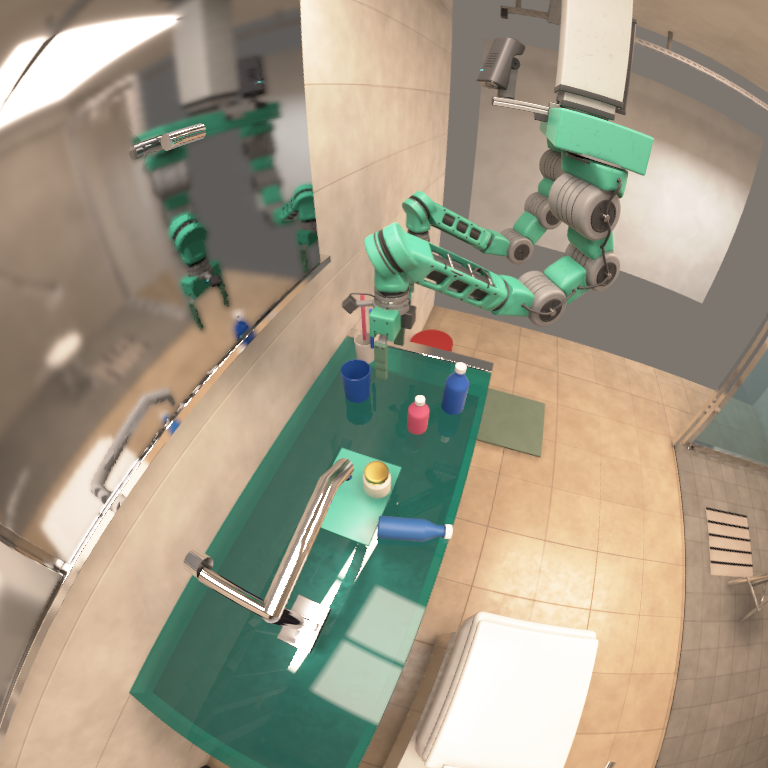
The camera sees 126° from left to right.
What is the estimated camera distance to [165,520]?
1.958 ft

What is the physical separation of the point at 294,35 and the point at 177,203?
0.435 meters

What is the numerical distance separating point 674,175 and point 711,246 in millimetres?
1121

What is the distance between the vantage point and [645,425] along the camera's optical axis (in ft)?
6.864

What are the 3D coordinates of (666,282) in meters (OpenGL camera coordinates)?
(3.914, 1.406, -3.566)

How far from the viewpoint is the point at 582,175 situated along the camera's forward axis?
0.504 metres

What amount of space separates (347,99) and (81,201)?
85.5 centimetres

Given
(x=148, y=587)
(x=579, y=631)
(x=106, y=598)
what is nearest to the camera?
(x=106, y=598)

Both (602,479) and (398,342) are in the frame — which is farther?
(602,479)

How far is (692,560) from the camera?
4.430 ft

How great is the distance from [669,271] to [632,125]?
2.019 meters

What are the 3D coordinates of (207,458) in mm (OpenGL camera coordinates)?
(-400, -169, -708)

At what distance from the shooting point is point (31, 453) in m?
0.257

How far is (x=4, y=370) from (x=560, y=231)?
194.25 inches

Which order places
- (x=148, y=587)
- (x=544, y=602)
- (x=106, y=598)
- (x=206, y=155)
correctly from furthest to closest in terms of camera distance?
1. (x=544, y=602)
2. (x=148, y=587)
3. (x=106, y=598)
4. (x=206, y=155)

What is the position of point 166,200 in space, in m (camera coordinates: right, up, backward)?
(-0.300, 0.253, -0.369)

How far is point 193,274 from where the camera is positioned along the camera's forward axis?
0.469 meters

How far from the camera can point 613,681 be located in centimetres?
100.6

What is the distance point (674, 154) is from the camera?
2.430 meters

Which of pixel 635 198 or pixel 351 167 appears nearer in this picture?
pixel 351 167

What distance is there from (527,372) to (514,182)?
2.752m

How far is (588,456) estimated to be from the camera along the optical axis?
76.79 inches

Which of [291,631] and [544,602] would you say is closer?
[291,631]
